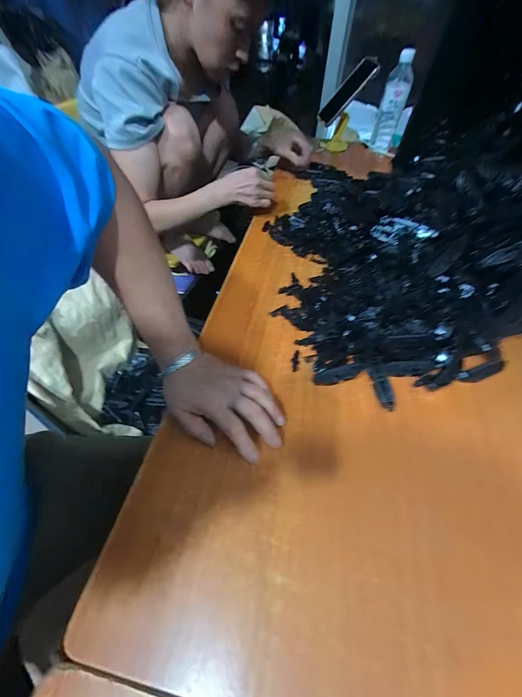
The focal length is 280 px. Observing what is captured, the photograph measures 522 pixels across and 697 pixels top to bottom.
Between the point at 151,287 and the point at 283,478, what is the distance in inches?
10.26

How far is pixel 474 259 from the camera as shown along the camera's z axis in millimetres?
391

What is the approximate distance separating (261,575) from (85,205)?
368 millimetres

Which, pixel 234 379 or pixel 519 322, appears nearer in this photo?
pixel 234 379

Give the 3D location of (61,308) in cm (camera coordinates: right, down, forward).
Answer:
(-58.7, -11.6, 80.8)

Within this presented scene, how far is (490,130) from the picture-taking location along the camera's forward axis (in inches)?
25.56

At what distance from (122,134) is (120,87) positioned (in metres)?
0.076

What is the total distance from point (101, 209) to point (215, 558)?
0.339m

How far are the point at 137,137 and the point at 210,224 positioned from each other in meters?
0.380

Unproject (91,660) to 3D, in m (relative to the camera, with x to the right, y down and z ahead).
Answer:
(-0.138, 0.253, 0.223)

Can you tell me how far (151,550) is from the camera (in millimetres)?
266

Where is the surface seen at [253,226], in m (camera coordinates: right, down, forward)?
(-0.016, -0.266, 0.602)

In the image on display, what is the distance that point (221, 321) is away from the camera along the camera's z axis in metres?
0.441

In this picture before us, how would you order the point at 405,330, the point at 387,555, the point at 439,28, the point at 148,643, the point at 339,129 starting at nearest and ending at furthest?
the point at 148,643, the point at 387,555, the point at 405,330, the point at 439,28, the point at 339,129

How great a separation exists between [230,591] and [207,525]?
58 mm

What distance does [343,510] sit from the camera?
297mm

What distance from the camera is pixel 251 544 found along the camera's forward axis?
0.272 metres

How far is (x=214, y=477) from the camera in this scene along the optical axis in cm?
30.9

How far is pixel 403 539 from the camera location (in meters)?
0.283

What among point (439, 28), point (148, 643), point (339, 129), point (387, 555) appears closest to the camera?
point (148, 643)

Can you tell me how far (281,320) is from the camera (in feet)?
1.465

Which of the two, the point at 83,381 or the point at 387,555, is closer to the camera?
the point at 387,555
